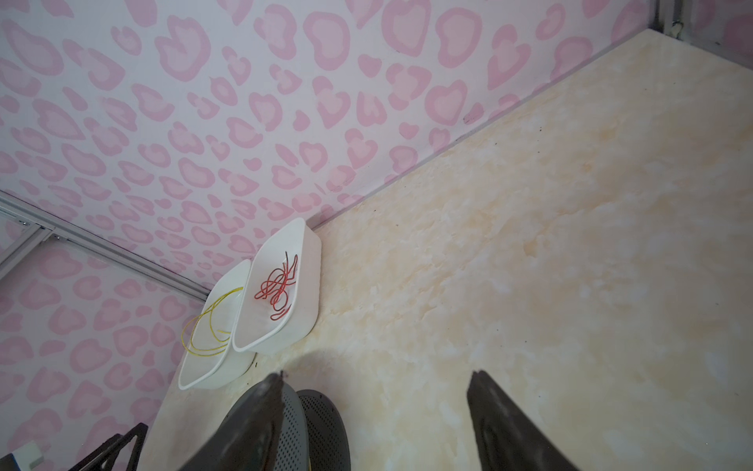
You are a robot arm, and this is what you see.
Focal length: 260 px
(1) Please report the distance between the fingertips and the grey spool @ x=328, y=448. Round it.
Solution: Distance is 12 in.
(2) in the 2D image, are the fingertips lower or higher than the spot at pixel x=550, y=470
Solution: In the 2D image, the fingertips appear higher than the spot at pixel x=550, y=470.
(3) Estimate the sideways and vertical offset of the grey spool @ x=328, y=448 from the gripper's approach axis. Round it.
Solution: You'd move 2 in to the left and 11 in down.
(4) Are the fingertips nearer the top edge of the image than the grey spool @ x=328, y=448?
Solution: Yes.
